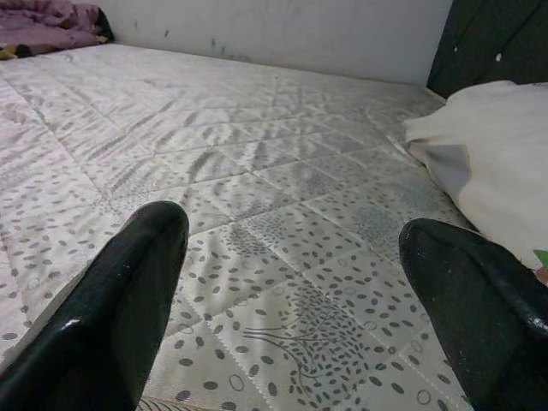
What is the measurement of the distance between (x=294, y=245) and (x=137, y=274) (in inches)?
11.61

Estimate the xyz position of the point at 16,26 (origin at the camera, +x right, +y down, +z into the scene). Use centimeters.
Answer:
(-88.3, -60.5, 118.2)

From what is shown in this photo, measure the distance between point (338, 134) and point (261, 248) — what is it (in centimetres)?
43.4

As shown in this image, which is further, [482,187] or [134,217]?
[482,187]

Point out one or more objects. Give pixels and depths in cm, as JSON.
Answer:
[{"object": "mattress", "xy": [258, 171], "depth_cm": 49.9}]

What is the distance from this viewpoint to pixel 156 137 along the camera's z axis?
56.1 cm

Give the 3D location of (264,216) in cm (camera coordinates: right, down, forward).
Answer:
(-1.4, 1.3, 39.7)

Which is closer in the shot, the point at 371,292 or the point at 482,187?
the point at 371,292

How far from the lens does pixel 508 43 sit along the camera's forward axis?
0.880 meters

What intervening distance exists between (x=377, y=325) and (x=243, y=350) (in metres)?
0.111

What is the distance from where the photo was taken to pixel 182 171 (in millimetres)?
467

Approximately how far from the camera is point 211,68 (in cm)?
115.3

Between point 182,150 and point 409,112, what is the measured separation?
69.7 centimetres

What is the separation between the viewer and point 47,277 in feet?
0.907

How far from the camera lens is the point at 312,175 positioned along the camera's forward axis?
1.684 feet

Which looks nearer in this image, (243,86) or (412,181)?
(412,181)

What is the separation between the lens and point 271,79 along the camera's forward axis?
112.9 cm

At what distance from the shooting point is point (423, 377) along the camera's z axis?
245mm
